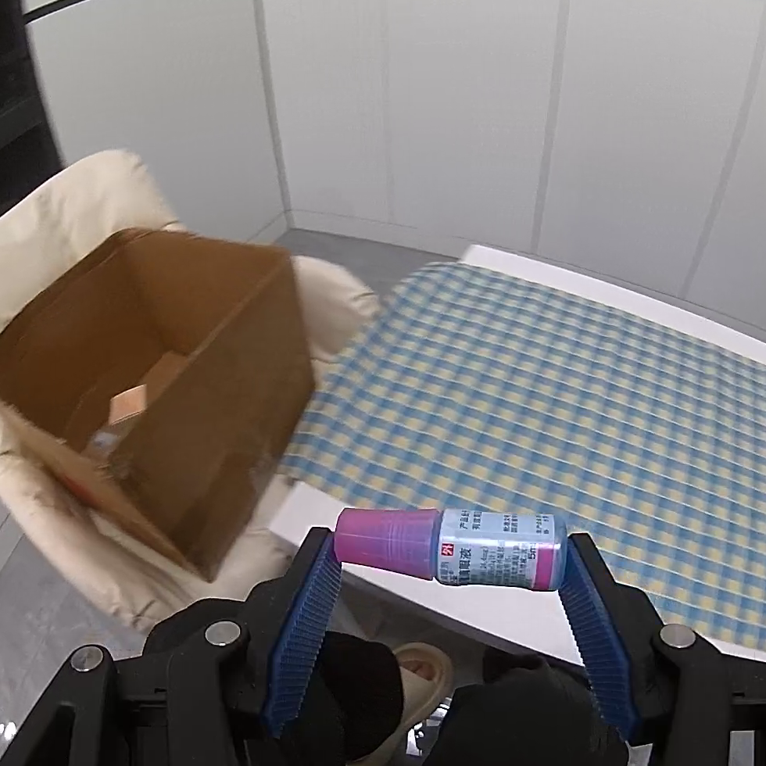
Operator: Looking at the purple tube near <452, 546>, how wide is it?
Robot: 0.7 inches.
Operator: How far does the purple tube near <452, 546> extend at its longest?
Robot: 2.1 inches.
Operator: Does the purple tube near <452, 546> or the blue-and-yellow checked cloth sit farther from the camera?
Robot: The blue-and-yellow checked cloth.
